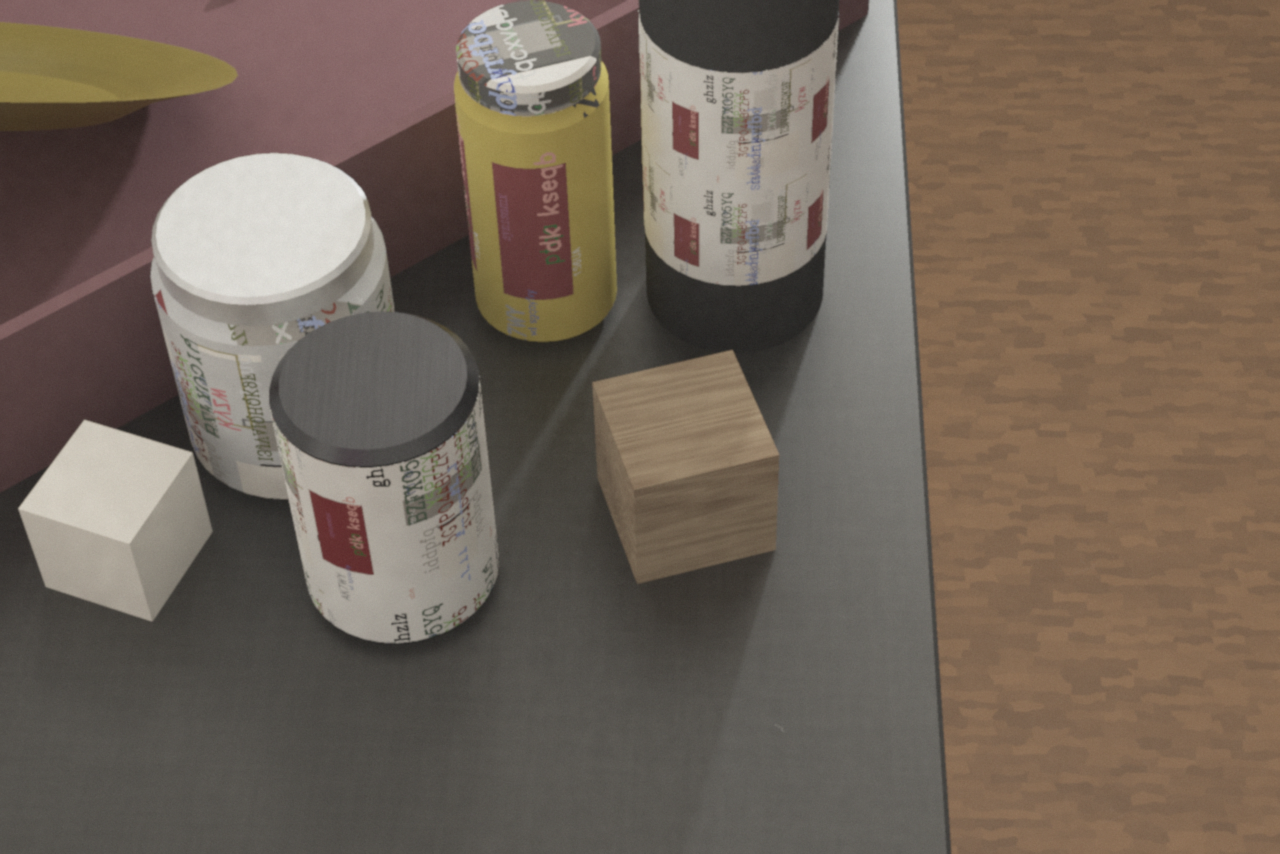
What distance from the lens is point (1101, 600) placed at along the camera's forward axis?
202.2 centimetres

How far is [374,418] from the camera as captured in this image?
79.0 cm

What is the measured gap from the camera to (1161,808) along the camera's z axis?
1.879 meters

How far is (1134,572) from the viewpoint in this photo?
6.698 feet

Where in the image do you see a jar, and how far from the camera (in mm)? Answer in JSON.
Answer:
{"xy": [257, 294], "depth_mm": 827}

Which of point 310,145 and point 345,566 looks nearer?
point 345,566

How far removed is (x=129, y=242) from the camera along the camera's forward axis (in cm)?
100.6

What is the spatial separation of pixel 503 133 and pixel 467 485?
145mm

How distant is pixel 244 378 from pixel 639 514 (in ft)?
0.509

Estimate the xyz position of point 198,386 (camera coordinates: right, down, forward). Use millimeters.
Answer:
(-167, -15, 868)

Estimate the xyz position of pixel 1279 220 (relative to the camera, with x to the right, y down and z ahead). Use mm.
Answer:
(653, -211, 2339)

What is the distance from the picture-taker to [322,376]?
803mm

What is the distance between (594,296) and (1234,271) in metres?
1.479

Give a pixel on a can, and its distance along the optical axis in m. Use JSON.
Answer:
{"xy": [387, 474], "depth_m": 0.785}

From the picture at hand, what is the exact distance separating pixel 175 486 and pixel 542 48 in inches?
8.51

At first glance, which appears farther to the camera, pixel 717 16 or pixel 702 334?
pixel 702 334

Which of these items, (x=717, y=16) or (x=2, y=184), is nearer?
(x=717, y=16)

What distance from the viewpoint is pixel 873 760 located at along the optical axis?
2.699ft

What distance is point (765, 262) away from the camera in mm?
921
